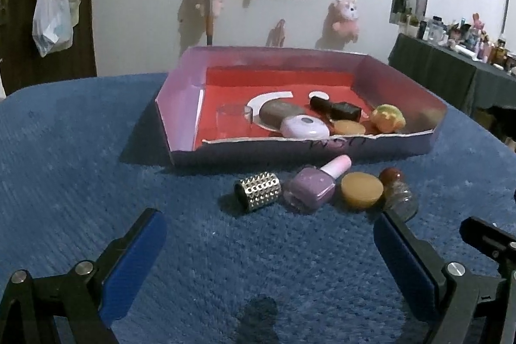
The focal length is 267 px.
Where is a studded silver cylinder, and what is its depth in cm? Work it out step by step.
Position in the image: (258, 191)
Endpoints: (252, 175), (264, 206)
Size in the image = √((264 - 252)² + (206 - 175)²) = 33 px
Physical size ≈ 2.6 cm
Distance = focal length · physical size / size in the image = 267 · 2.6 / 33 = 21.0 cm
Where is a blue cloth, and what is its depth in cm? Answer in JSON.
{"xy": [55, 164], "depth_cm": 21.9}
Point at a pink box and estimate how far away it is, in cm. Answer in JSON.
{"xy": [395, 149], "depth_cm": 27.4}
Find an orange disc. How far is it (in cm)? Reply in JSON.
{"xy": [362, 191], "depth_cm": 20.9}
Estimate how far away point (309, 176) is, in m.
0.217
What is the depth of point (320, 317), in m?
0.130
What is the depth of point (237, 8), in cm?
128.4
